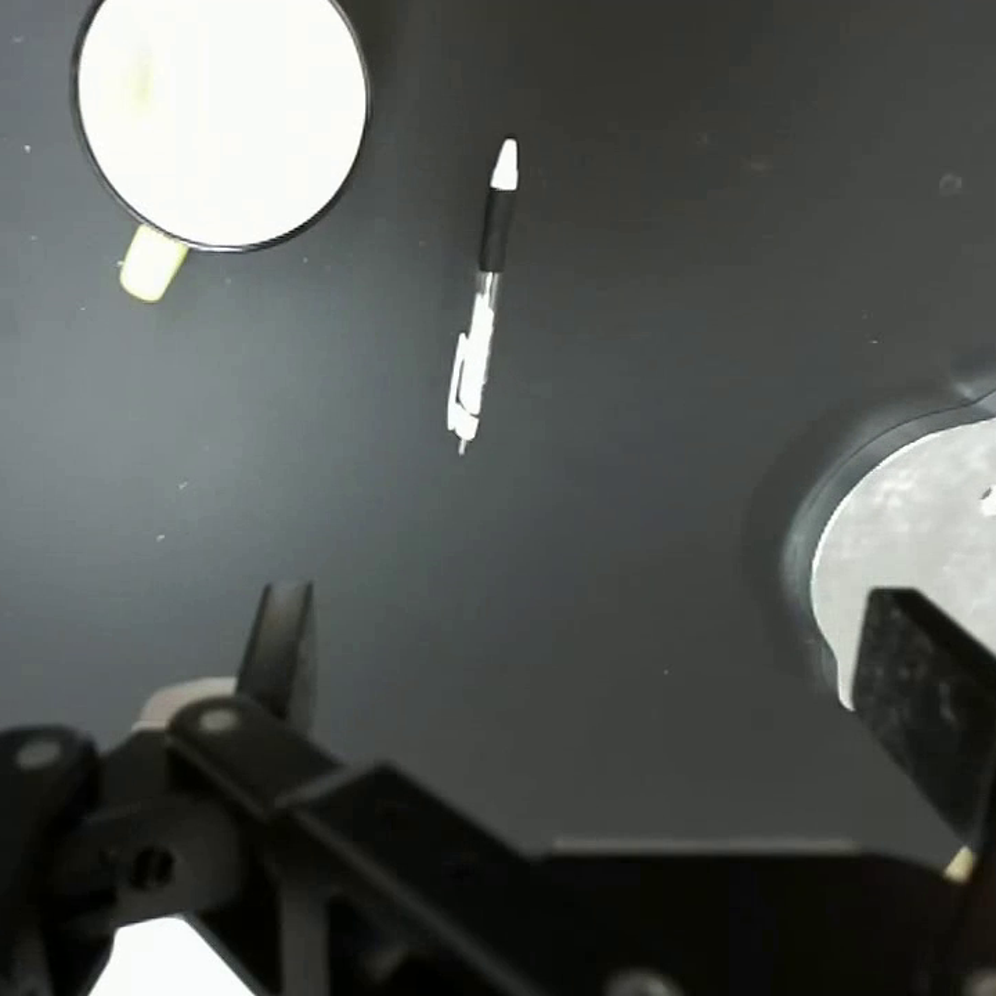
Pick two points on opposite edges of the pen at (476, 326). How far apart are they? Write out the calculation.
Physical span ≈ 13.3 cm
Endpoints: (459, 437), (507, 139)
Span in the image = √((507 − 459)² + (437 − 139)²) = 302 px
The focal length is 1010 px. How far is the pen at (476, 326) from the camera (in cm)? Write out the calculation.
Distance = focal length × physical span / span in the image = 1010 × 13.3 / 302 = 44.5 cm
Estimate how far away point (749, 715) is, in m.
0.57
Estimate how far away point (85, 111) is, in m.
0.33
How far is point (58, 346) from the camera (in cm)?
44.6
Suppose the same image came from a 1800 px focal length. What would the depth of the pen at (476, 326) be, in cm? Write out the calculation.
Distance = focal length × physical span / span in the image = 1800 × 13.3 / 302 = 79.3 cm
